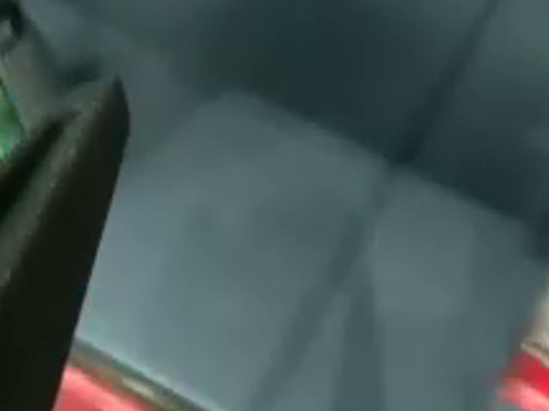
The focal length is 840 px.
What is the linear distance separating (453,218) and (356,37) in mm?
102

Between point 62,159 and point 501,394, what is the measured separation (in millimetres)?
246

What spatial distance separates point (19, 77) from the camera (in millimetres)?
269

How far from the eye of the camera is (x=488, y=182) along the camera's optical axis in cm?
35.3

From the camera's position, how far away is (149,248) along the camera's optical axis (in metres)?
0.339

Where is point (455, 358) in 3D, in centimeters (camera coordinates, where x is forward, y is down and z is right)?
(31.8, 5.8, 7.0)

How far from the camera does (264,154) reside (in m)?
0.359

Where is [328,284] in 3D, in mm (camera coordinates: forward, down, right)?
(332, 31, 22)

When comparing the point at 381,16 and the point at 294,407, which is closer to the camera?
the point at 294,407

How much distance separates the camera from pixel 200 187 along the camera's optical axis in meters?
0.351

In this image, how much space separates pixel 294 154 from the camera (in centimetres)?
35.9

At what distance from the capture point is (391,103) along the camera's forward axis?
371 mm

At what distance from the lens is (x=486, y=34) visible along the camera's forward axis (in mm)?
389

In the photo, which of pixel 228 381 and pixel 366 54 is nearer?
pixel 228 381

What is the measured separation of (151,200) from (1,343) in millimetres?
263

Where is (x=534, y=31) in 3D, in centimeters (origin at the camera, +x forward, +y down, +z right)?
(39.1, -8.5, 12.8)

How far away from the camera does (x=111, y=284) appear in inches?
13.08

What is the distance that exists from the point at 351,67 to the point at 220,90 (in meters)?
0.060

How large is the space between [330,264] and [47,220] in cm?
24.3

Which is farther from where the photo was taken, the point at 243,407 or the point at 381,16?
the point at 381,16

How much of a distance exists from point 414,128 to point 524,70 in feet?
0.213
